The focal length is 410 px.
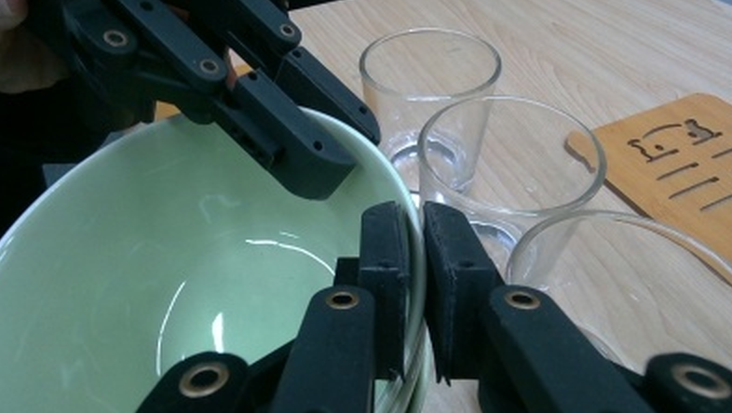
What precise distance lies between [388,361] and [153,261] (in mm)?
129

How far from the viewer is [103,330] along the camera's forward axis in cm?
14.7

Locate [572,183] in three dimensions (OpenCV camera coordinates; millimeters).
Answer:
(90, -10, 174)

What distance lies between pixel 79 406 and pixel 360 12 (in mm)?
438

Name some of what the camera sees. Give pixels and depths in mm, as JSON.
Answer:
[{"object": "bowl", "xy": [168, 266], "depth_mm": 171}]

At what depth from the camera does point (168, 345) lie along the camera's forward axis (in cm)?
16.8

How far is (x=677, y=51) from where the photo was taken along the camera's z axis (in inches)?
14.21

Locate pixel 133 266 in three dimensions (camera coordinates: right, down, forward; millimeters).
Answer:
(-93, 24, 163)

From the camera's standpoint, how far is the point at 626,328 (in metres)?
0.195

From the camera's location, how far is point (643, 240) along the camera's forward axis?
22.8 centimetres

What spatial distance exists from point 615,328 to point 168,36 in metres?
0.223

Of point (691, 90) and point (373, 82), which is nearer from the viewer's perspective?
point (373, 82)

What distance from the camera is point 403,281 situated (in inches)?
2.96

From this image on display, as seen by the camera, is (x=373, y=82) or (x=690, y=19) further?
(x=690, y=19)

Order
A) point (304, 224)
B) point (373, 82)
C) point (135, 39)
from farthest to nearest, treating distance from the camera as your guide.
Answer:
point (373, 82) > point (304, 224) > point (135, 39)

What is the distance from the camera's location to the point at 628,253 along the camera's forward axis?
0.223m

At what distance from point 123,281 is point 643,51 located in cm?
44.1

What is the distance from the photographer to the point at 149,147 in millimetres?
151
